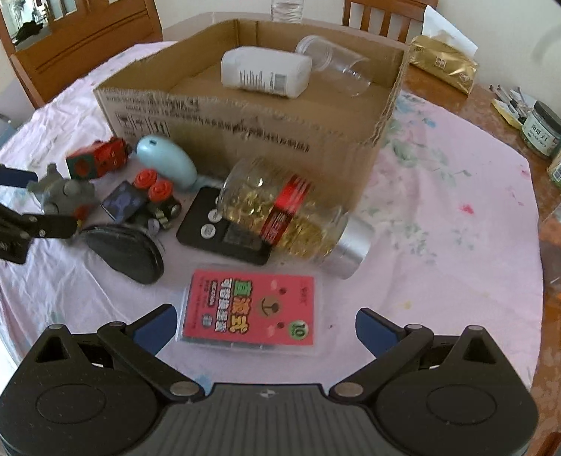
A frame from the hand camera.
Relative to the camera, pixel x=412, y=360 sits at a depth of 3 inches.
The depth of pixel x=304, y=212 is 6 inches.
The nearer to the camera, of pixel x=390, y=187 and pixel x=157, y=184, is pixel x=157, y=184.
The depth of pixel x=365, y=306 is 7 inches.
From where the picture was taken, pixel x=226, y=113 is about 6 inches away.
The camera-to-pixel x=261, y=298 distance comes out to 6 inches.
